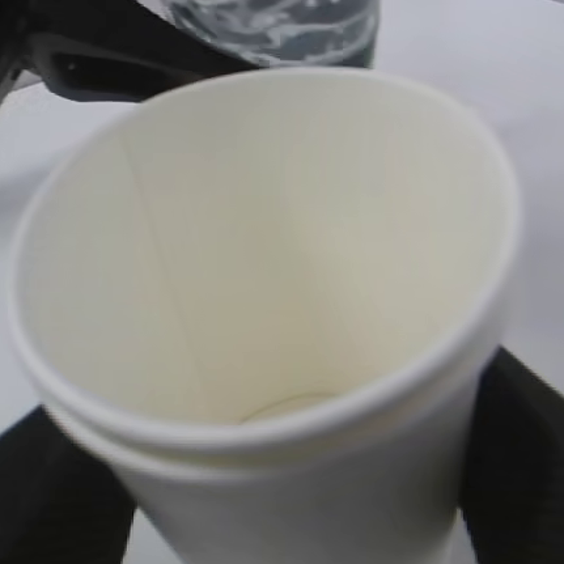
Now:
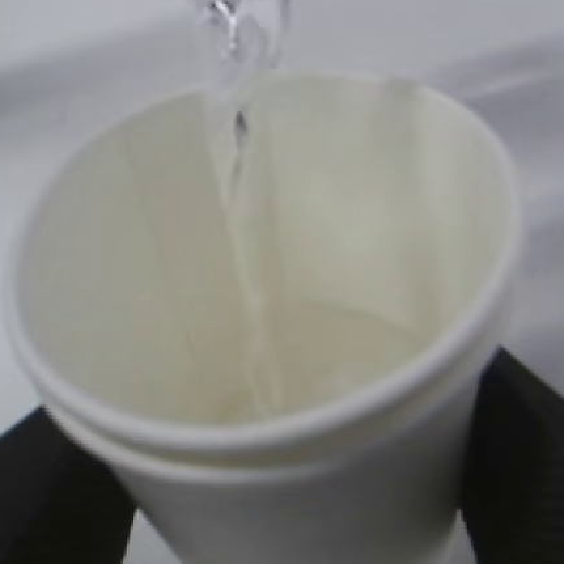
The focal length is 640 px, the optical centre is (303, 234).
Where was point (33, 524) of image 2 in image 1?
on the gripper
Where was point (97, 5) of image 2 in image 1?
[55, 126]
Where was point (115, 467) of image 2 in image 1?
on the gripper
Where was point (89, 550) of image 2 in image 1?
on the gripper
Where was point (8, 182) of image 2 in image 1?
out of view
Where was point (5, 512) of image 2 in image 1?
on the gripper
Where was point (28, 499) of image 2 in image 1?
on the gripper
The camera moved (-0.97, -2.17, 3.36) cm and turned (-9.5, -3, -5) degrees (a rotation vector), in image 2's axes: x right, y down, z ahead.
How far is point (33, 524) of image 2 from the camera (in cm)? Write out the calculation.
Same point in image 1: it moves with the camera, so can't triangulate
Depth by eye ≈ 6.6 cm
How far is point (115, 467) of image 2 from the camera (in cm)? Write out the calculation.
Same point in image 1: it moves with the camera, so can't triangulate
Depth by eye ≈ 9.5 cm
